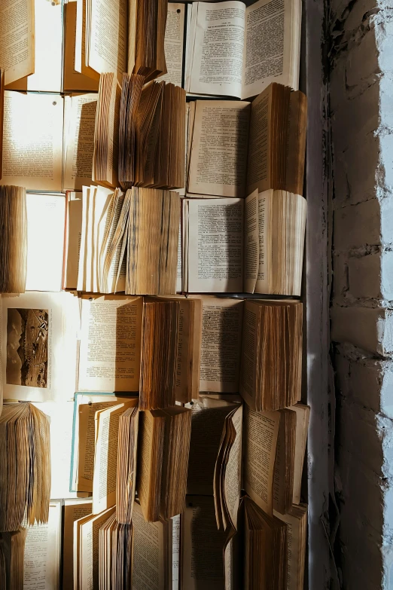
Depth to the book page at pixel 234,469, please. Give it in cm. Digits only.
91.0
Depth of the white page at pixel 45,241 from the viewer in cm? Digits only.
93.8
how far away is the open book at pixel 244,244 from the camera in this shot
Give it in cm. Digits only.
96.8
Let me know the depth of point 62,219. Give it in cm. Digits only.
94.6
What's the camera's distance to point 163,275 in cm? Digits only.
87.3
